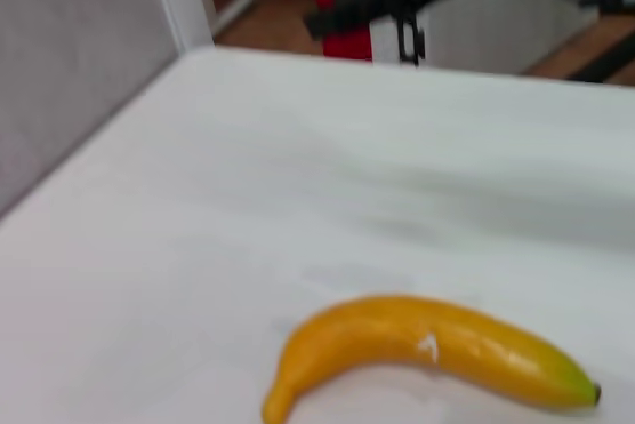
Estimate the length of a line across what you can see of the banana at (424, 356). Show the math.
Real span: about 17.3 cm
Endpoints: (279, 367), (554, 347)
Span in the image = sqrt((554 - 279)^2 + (367 - 347)^2) = 276 px
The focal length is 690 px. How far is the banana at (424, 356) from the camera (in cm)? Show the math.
Depth = focal length * real span / span in the image = 690 * 17.3 / 276 = 43.2 cm
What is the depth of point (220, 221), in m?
0.608
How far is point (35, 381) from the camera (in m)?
0.497
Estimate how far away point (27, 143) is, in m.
0.653
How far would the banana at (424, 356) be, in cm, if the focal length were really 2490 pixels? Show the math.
Depth = focal length * real span / span in the image = 2490 * 17.3 / 276 = 156.1 cm
